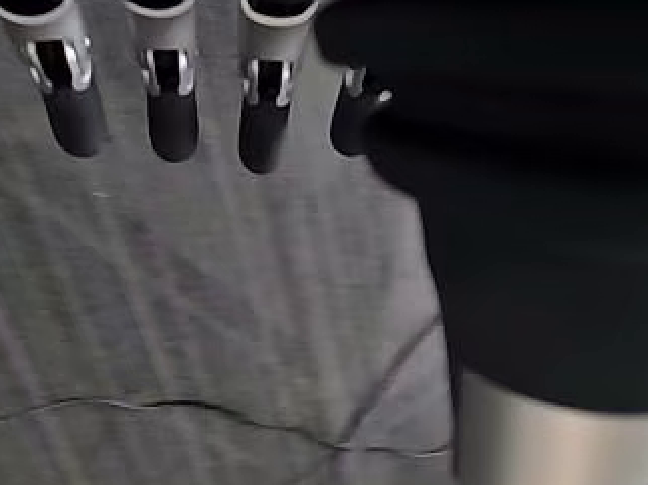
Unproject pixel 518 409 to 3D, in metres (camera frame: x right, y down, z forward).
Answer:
(0.027, 0.024, 0.092)

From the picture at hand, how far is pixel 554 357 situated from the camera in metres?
0.080

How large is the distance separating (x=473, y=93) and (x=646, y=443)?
56 millimetres

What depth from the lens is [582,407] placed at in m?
0.085

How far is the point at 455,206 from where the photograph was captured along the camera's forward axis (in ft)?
0.242

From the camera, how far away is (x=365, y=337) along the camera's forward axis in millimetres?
974

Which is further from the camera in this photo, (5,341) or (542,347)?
(5,341)

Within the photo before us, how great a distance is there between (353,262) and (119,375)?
372 millimetres

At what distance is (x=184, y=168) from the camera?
2.353 ft

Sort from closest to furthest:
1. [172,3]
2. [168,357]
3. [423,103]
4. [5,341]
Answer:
[423,103] → [172,3] → [5,341] → [168,357]

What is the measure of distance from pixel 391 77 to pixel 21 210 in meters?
0.622

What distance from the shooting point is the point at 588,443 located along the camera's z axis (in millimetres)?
90

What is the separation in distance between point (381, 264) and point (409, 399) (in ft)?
0.885

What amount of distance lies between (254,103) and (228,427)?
0.725m

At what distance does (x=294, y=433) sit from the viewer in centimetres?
92.2

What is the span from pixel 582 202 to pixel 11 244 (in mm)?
644

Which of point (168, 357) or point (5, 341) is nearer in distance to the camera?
point (5, 341)

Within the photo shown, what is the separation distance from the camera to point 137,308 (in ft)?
2.350

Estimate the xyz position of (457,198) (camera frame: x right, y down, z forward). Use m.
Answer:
(0.015, -0.005, 0.073)

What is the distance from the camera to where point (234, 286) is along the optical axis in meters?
0.797

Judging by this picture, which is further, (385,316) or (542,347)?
(385,316)

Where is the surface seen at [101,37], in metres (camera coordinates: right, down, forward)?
(-0.225, -0.206, 0.633)

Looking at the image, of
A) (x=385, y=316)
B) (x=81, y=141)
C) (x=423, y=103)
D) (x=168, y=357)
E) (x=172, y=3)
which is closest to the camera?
(x=423, y=103)
